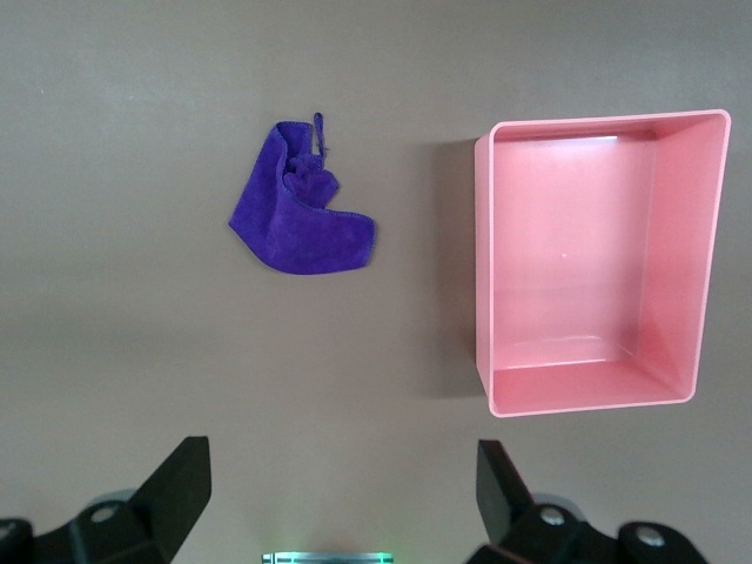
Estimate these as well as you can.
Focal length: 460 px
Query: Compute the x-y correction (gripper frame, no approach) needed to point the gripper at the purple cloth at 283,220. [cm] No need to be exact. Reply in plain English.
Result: To line the gripper up with the purple cloth at 283,220 in its own frame, it should move 10 centimetres left and 9 centimetres up.
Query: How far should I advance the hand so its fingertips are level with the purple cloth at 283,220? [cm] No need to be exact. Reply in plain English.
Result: The approach depth from the fingertips to the purple cloth at 283,220 is about 37 centimetres.
